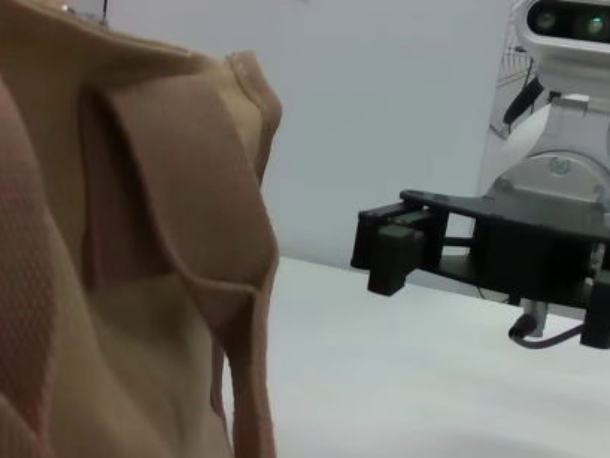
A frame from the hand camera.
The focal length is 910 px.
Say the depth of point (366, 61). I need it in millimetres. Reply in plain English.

It's 851 millimeters away.

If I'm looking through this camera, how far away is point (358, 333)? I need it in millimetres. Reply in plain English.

Looks like 700 millimeters.

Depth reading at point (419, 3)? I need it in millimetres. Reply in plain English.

Its depth is about 832 millimeters.

